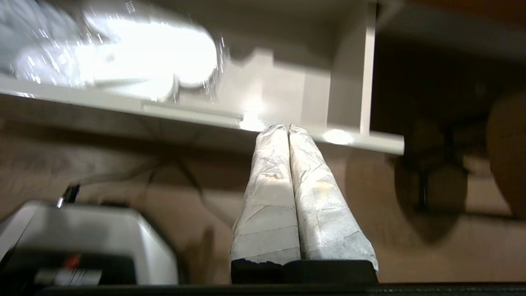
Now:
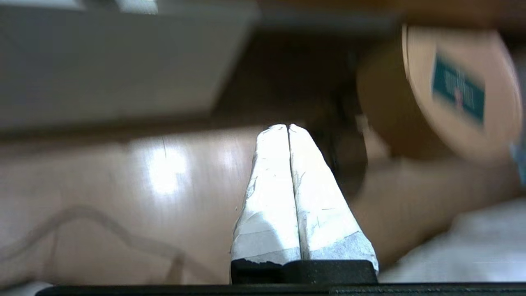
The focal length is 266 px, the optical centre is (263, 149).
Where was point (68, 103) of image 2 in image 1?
hidden
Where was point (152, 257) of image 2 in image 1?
[218, 223]
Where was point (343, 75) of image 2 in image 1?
[465, 104]
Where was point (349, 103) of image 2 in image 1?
[463, 137]
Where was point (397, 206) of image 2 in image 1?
[487, 271]
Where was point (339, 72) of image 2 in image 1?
[461, 100]
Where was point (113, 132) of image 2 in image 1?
hidden
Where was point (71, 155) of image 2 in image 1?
hidden
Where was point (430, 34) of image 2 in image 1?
out of view
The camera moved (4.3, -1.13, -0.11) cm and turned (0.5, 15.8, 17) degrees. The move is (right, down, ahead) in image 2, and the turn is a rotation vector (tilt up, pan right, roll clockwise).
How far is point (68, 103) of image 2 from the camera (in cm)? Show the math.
Match in image 1: hidden, so can't triangulate
Depth ≈ 62.8 cm
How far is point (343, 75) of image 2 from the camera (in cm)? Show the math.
Match in image 1: (465, 104)
Lens distortion: small
With the camera's turn undone = (465, 104) rotated by (-0.5, -15.8, -17) degrees = (350, 73)
Parallax in x = 350 - 343 = 7 px, too small to triangulate
Depth ≈ 124.4 cm
